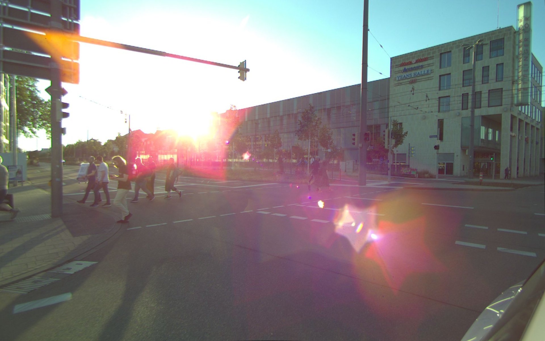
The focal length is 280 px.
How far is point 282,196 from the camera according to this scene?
40.4ft

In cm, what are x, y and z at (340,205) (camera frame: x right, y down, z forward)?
(244, 125, 957)

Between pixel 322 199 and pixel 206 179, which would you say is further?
pixel 206 179

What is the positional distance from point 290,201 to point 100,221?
623 centimetres

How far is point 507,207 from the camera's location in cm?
915

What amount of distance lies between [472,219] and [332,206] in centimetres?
376

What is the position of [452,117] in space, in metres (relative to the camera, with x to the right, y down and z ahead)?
(29.53, -7.72, 45.43)

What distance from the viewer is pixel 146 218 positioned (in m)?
7.82

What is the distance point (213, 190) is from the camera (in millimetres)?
14564

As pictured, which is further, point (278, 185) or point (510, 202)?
point (278, 185)

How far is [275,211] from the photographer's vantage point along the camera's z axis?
28.0ft

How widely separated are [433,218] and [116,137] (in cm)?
6140

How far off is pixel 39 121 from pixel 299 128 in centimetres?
4329

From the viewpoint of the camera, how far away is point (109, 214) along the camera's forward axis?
328 inches

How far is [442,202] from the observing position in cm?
1026

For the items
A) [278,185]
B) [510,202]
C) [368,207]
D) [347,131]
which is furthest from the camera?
[347,131]

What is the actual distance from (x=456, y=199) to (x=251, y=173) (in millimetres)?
16982

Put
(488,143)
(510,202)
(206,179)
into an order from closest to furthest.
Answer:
(510,202), (206,179), (488,143)

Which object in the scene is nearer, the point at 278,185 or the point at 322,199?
the point at 322,199

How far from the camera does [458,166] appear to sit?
4475 centimetres

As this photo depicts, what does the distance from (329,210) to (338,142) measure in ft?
180

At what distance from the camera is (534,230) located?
623 centimetres

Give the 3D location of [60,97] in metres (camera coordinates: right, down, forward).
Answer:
(-6.12, -1.97, 8.29)
